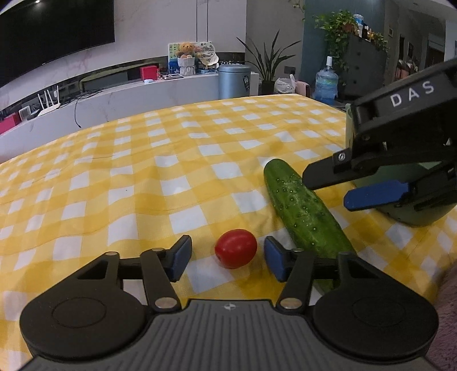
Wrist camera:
<question>Compared with 0.08 m, is the tomato at (236, 248) narrower?</question>
<answer>Yes</answer>
<question>Which side of the image would the yellow checked cloth at (120, 183) move toward on its way to the tomato at (236, 248), the left or the right?</question>
<answer>right</answer>
<question>Judging by the image, which way, down or up, should the yellow checked cloth at (120, 183) go to reach the tomato at (236, 248)?</question>
<answer>down</answer>
